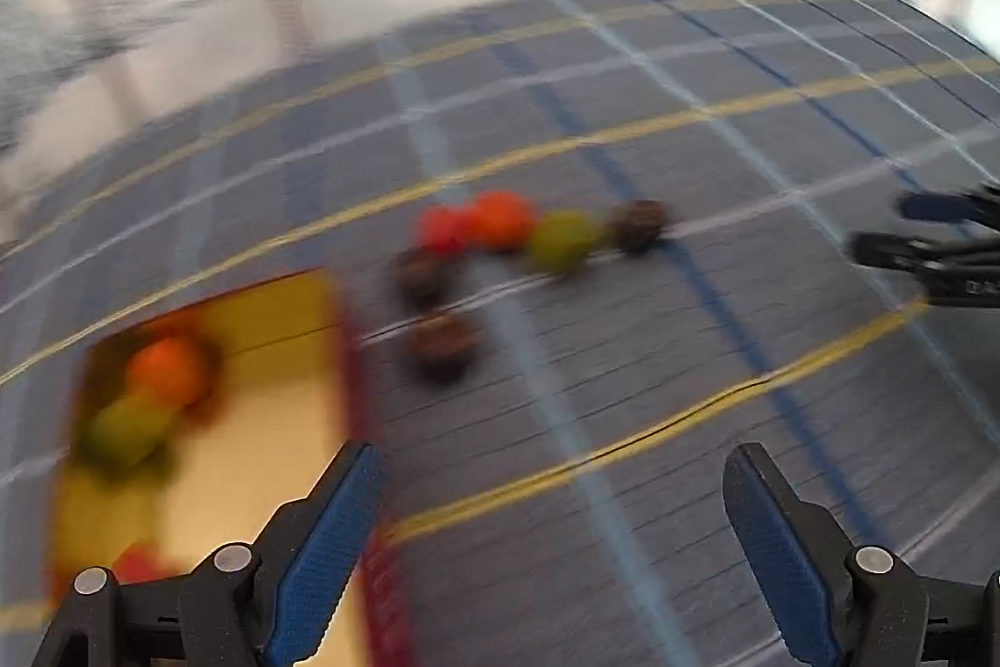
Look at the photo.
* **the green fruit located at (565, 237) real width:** 32 millimetres
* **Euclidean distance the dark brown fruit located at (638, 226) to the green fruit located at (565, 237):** 43 millimetres
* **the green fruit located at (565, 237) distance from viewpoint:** 278 millimetres
